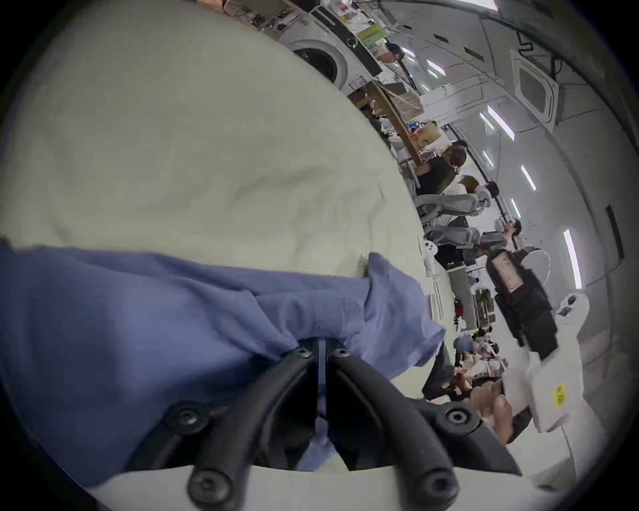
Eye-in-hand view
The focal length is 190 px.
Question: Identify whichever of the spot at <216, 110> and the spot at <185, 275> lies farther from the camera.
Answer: The spot at <216, 110> is the farther one.

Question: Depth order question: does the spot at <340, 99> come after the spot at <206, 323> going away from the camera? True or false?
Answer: true

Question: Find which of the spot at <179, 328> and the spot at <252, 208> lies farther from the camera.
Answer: The spot at <252, 208> is farther.

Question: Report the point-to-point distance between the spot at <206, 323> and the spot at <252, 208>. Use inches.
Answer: My estimate is 3.3 inches.

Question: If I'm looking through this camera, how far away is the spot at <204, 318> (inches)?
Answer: Approximately 3.0 inches.

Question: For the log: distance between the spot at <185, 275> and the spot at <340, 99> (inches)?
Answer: Roughly 30.5 inches.

